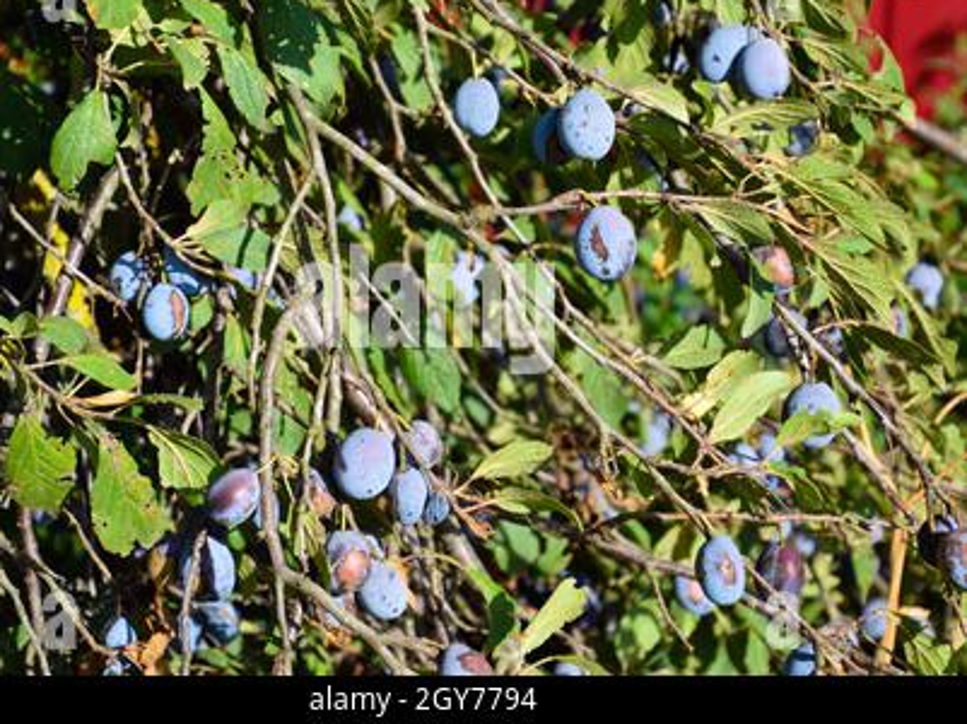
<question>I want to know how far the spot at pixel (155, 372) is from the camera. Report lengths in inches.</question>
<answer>47.5 in</answer>
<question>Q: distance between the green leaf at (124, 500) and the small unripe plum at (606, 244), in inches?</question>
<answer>9.1 in</answer>
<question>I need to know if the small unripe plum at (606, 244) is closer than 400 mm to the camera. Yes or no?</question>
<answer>no</answer>
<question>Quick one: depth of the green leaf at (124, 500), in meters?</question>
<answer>1.004 m</answer>
